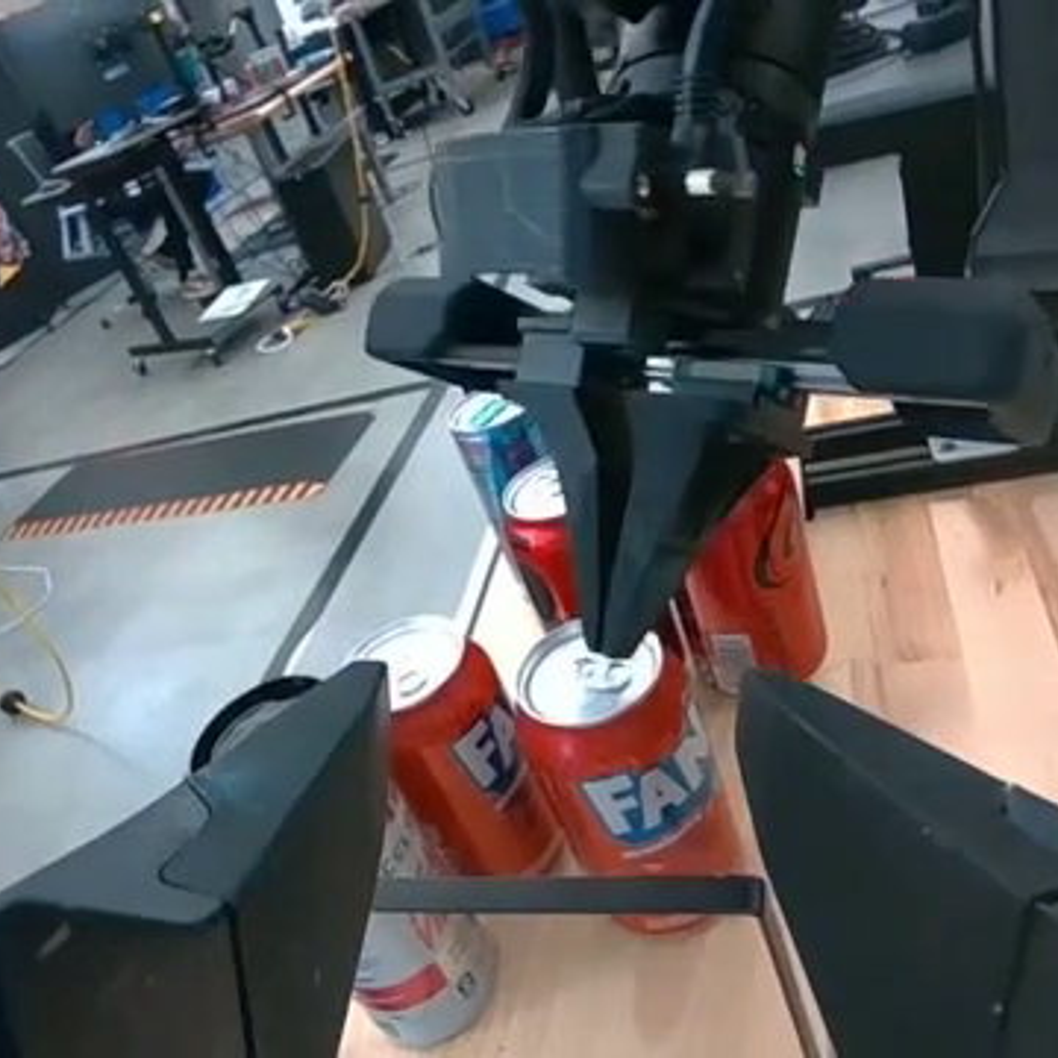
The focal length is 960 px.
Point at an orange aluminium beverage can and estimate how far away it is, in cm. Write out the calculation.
Location: (618, 747)
Endpoints: (541, 784), (702, 730)
Size in pixels = √((702 − 541)² + (784 − 730)²) = 170 px
Actual size ≈ 6.0 cm
Distance from the camera = focal length × actual size / size in pixels = 960 × 6.0 / 170 = 33.9 cm
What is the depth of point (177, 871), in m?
0.061
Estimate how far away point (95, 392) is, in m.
4.518
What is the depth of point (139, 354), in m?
4.520
